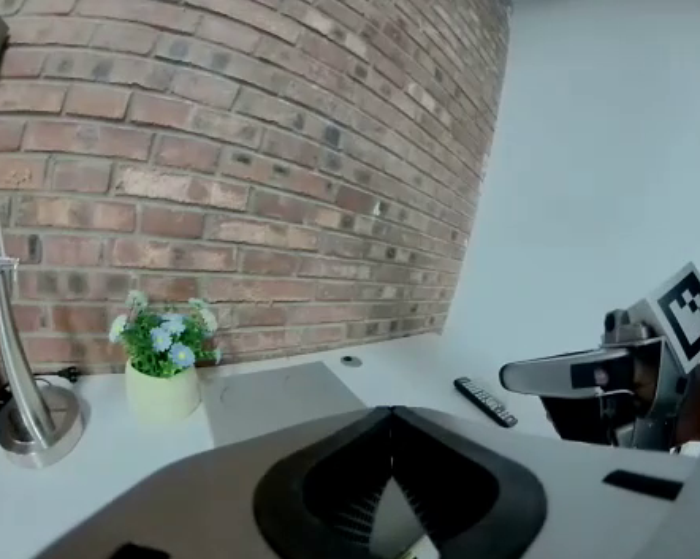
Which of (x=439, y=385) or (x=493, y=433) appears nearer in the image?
(x=493, y=433)

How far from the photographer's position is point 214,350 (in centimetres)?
36.5

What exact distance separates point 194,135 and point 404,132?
0.502 m

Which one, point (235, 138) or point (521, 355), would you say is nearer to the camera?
point (235, 138)

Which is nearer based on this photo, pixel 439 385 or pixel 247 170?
pixel 247 170

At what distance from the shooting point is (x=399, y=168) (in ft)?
2.034

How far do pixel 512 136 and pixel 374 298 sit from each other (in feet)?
2.925

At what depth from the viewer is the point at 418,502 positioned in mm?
67

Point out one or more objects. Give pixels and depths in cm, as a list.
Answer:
- brick wall (201, 132): 35.9 cm

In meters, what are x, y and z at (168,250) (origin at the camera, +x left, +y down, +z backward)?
(0.323, -0.053, -0.385)

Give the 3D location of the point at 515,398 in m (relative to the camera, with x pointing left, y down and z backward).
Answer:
(-0.457, 0.335, -0.525)

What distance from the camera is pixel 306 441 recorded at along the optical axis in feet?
0.223

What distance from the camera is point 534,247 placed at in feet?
2.385

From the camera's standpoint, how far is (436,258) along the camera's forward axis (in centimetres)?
83.1

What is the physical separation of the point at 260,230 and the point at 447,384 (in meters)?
0.588

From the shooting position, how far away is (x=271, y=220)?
0.479m

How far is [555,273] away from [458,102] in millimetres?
697

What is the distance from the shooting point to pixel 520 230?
2.524 ft
